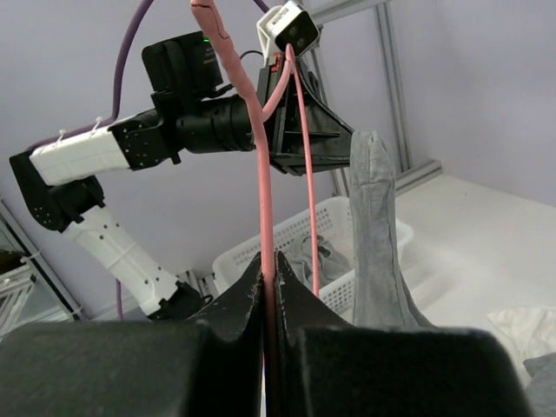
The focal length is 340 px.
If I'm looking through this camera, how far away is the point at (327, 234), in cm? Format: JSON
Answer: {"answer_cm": 81.9}
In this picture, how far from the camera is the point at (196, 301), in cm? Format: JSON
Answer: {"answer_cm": 60.4}
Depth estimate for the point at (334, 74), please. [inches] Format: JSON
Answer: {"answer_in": 35.0}
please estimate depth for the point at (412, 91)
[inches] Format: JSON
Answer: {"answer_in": 36.7}
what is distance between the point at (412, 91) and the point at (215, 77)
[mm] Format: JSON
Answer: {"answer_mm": 754}
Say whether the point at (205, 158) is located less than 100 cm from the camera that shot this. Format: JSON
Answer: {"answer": true}
